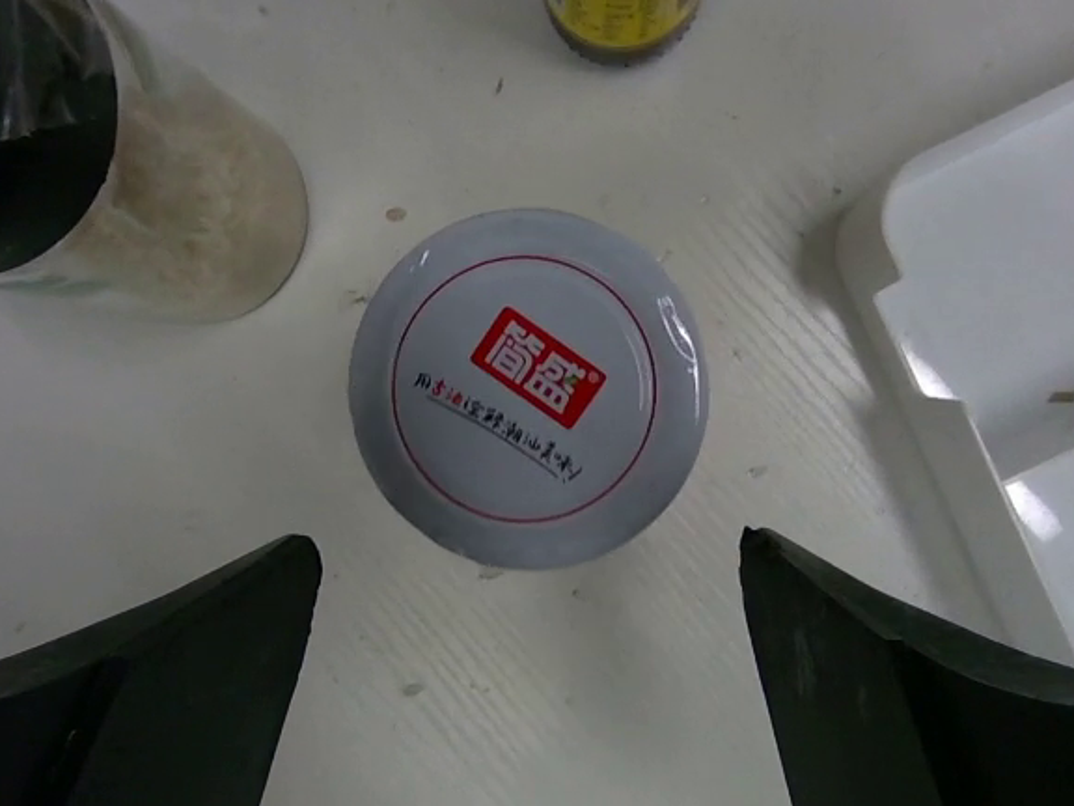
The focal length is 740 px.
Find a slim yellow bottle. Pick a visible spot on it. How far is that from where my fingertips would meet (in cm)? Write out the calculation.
Where the fingertips would meet: pixel (527, 548), depth ≈ 14.9 cm
Slim yellow bottle: pixel (618, 32), depth ≈ 18.5 cm
Forward = object depth - fingertip depth = 18.5 - 14.9 = 3.6 cm
Right of the fingertips ≈ 2.1 cm
Down from the fingertips ≈ -12.6 cm
Distance = √(forward² + right² + down²) = √(3.6² + 2.1² + (-12.6)²) = 13.3 cm
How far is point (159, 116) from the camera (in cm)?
14.2
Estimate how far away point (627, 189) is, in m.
0.210
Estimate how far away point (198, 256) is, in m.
0.172
